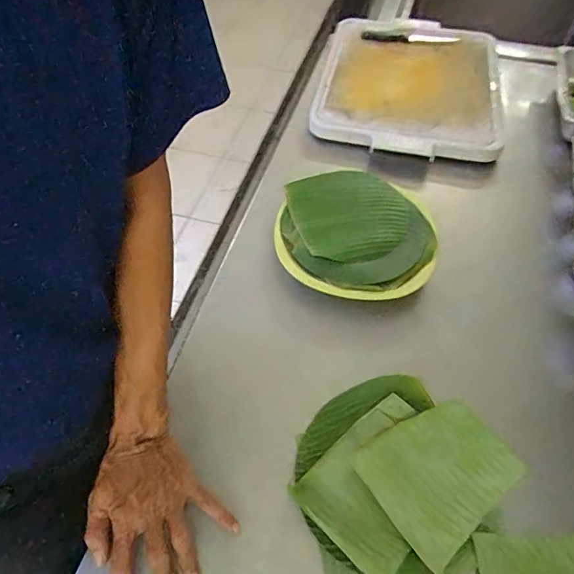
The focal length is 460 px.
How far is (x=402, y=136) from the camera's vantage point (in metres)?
0.85

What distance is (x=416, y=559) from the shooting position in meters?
0.45

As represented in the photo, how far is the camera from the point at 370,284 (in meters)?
0.63

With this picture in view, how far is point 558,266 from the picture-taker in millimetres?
748

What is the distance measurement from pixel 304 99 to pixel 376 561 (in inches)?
32.51

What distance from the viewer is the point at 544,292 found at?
76.4 centimetres

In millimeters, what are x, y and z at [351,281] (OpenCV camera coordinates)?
(87, -7, 633)

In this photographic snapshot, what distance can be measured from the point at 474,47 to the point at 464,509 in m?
0.97

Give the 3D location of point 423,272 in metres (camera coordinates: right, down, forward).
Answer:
(0.192, -0.020, 0.653)

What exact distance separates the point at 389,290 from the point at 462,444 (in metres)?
0.21

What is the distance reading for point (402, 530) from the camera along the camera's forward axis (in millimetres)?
464

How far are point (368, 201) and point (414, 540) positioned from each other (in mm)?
486

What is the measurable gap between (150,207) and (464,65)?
91.0cm

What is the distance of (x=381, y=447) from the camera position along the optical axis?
1.675ft

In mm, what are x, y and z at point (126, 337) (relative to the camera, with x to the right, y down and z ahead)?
(-156, 49, 448)

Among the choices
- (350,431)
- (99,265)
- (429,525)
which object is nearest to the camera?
(99,265)

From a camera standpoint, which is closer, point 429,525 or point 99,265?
point 99,265

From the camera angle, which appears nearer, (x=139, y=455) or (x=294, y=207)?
(x=139, y=455)

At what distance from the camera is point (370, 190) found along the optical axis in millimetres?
766

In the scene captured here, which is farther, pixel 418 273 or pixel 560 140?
pixel 560 140

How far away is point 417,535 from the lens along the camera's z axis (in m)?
0.46

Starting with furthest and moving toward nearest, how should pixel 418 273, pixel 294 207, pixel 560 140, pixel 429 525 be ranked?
pixel 560 140 > pixel 294 207 > pixel 418 273 > pixel 429 525

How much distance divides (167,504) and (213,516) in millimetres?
52
